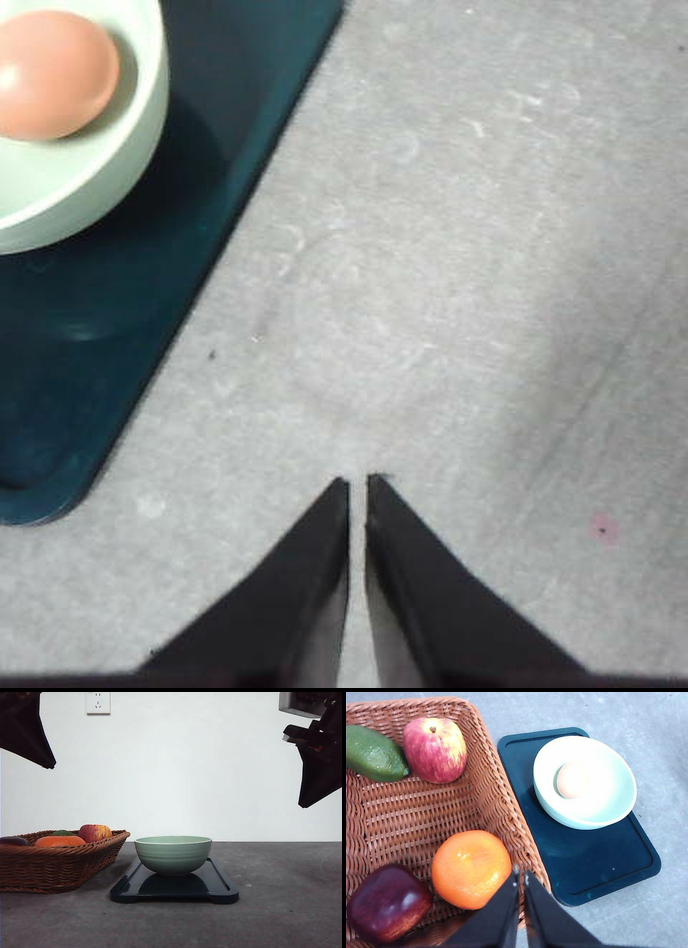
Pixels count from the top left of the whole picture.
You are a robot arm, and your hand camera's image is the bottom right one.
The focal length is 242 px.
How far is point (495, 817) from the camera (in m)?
0.287
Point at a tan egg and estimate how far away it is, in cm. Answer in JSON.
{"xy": [571, 780], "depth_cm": 35.9}
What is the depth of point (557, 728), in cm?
43.3
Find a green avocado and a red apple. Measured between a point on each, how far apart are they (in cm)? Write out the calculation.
Green avocado: pixel (374, 755), depth ≈ 26.8 cm
Red apple: pixel (435, 750), depth ≈ 26.6 cm
Gap across the image ≈ 6.8 cm
Depth gap = 26.8 - 26.6 = 0.2 cm
Distance = sqrt(gap across the image^2 + depth gap^2) = sqrt(6.8^2 + 0.2^2) = 6.8 cm
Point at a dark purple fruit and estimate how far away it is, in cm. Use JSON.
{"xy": [388, 902], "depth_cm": 19.8}
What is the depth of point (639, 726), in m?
0.479
